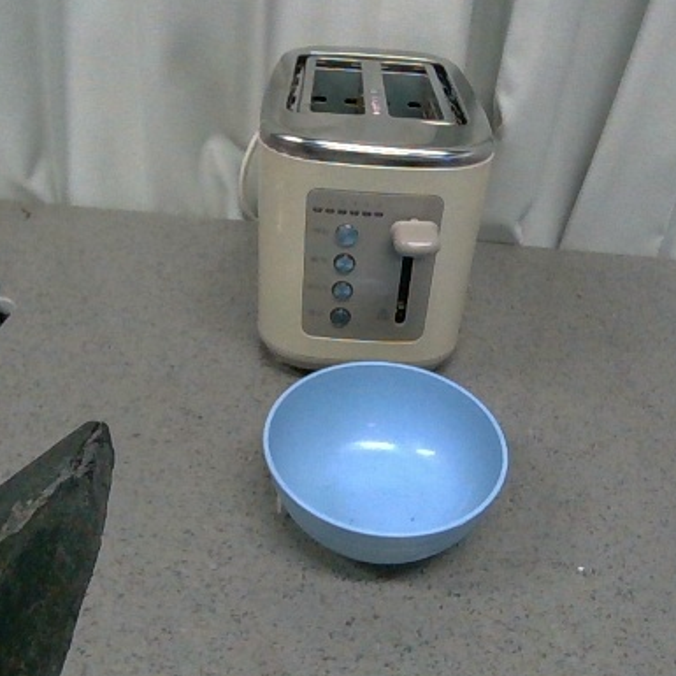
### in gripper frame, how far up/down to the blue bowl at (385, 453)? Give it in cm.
23.1 centimetres down

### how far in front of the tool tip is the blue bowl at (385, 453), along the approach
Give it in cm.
about 26.6 centimetres

